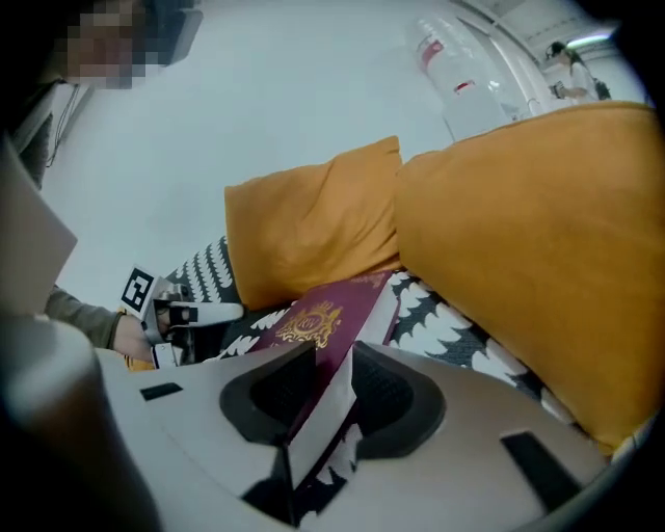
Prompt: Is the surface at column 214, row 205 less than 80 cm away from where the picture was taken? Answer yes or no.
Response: yes

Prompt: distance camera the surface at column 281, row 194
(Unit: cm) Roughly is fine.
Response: 39

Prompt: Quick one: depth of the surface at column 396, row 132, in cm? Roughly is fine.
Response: 52

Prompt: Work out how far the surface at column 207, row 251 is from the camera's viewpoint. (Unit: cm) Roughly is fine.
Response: 50

